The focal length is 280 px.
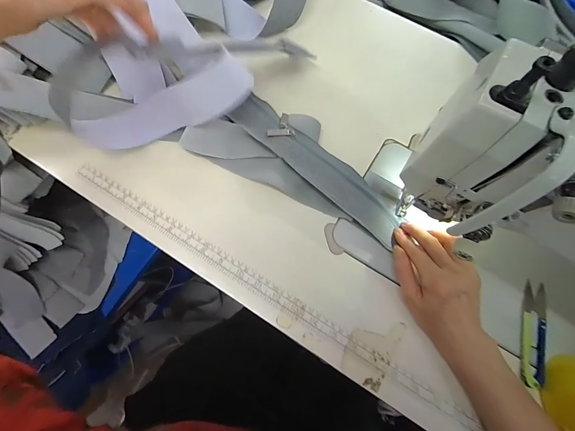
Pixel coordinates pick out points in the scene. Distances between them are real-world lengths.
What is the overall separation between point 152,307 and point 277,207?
33.71 inches

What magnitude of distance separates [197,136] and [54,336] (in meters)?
0.46

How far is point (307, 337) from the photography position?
1.054 ft

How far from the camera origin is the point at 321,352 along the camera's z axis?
12.47 inches

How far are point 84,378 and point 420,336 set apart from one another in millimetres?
637

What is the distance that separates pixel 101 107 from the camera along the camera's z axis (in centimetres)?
36.5

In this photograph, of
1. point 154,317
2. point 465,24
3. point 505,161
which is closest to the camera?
point 505,161

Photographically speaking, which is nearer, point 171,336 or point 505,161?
point 505,161

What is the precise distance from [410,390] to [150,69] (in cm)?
51.4

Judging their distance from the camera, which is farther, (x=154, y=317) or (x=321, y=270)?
(x=154, y=317)

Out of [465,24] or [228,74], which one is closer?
[228,74]

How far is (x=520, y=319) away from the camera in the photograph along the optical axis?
0.33 m

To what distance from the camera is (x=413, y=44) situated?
1.531ft

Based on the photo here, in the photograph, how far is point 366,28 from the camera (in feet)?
1.58

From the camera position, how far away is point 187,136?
0.37 metres

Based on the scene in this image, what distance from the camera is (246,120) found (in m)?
0.37

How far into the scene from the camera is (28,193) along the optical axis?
450 millimetres

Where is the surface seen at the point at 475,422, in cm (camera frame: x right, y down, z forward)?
(19.8, 21.7, 29.8)

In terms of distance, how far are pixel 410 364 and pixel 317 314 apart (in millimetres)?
114

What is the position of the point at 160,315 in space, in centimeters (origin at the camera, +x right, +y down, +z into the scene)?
(-45.4, 35.5, 101.2)

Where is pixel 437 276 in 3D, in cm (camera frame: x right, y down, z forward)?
(15.2, 6.2, 28.8)

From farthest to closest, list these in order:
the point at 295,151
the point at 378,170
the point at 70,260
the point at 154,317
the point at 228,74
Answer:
the point at 154,317
the point at 70,260
the point at 378,170
the point at 295,151
the point at 228,74

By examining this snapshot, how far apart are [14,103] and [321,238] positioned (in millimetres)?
410
